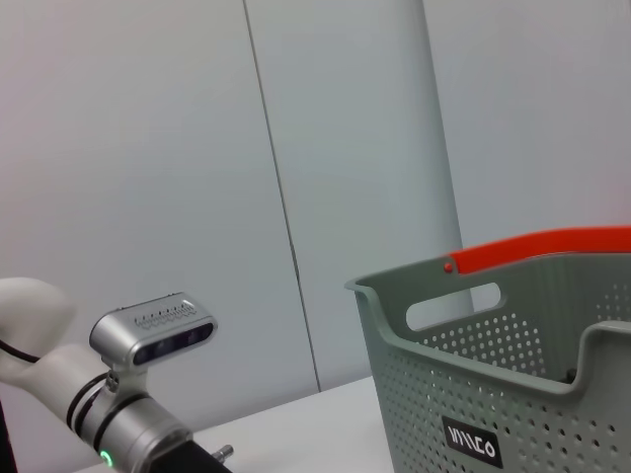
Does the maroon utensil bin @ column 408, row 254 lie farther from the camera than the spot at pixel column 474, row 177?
I don't see any maroon utensil bin in this image.
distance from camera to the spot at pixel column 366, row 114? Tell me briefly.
The depth is 88.6 cm.
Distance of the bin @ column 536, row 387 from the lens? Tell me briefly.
It's roughly 32.1 cm from the lens.
